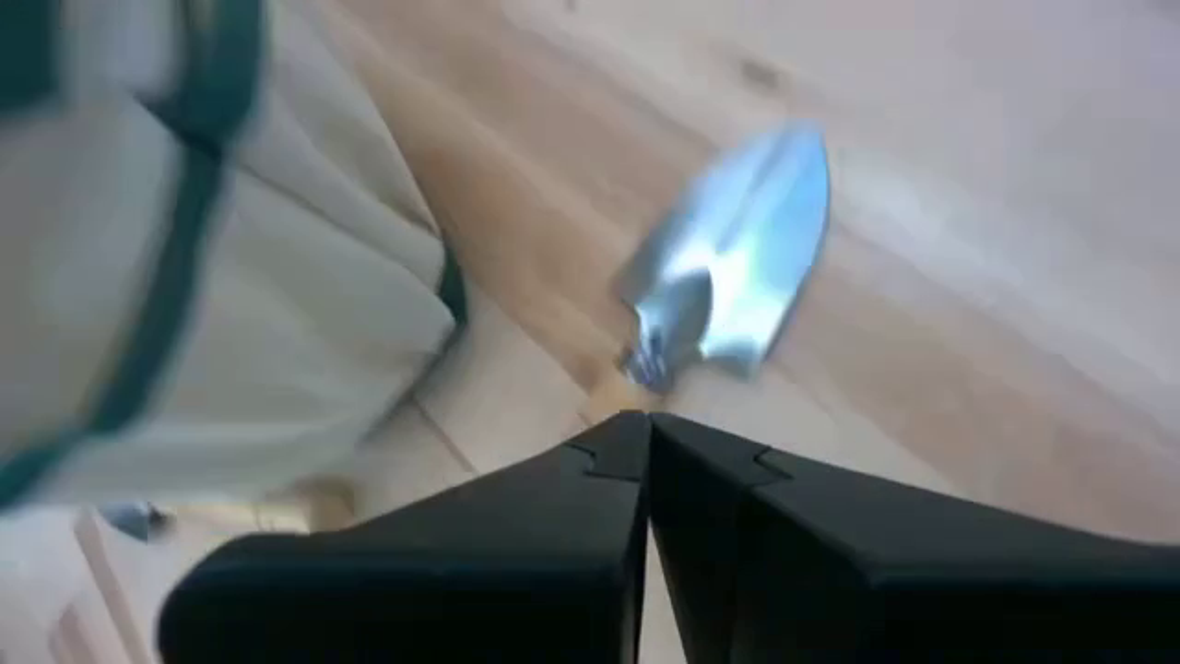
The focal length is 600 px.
What width must the gripper clear to close on the silver trowel blade at (x=714, y=273)? Tell me briefly.
Answer:
The real-world width of the silver trowel blade at (x=714, y=273) is close to 4.1 cm.
From this vantage point, how far off is the silver trowel blade at (x=714, y=273)? Tell me briefly.
Answer:
The silver trowel blade at (x=714, y=273) appears at a camera distance of 16.5 cm.
real length of the silver trowel blade at (x=714, y=273)? Tell me briefly.
Answer:
The length of the silver trowel blade at (x=714, y=273) is about 7.1 cm.
